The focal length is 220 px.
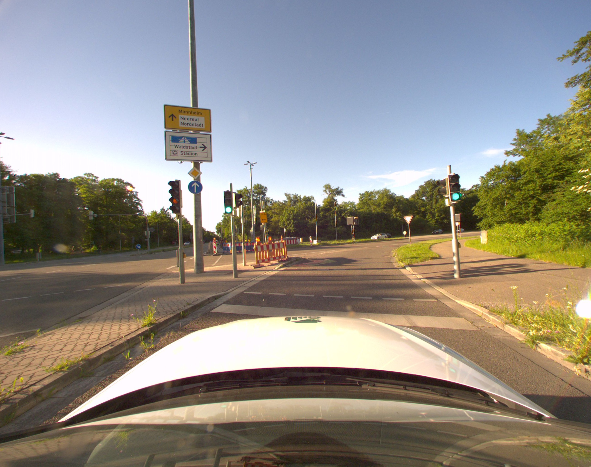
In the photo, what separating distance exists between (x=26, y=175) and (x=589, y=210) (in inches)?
3016

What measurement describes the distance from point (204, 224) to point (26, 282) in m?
7.47

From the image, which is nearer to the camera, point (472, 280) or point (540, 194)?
point (472, 280)

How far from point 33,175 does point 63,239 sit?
50.8ft

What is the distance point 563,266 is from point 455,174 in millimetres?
4618

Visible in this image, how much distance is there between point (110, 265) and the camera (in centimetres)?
1527

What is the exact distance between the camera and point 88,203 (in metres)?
52.0

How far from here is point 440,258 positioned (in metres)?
11.0

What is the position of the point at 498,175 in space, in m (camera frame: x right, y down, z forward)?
(19.48, -5.51, 21.64)

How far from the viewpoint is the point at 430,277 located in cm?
722

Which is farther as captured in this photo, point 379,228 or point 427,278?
point 379,228

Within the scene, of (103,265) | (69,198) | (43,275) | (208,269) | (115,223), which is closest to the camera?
(208,269)

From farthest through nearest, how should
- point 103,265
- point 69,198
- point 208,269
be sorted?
point 69,198 > point 103,265 > point 208,269

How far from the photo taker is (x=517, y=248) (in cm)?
1111

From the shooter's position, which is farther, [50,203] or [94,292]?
[50,203]

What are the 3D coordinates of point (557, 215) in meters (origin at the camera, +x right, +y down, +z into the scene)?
(13.69, -0.86, 11.74)

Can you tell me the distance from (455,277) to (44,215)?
62.0 m

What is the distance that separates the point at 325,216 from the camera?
68.3 m

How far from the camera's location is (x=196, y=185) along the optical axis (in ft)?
31.8

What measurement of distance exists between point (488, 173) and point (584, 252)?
19029mm

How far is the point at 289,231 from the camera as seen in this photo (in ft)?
184

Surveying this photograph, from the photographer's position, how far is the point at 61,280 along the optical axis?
9.42m

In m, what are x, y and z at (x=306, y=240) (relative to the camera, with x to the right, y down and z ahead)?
(1.80, 2.06, 56.06)
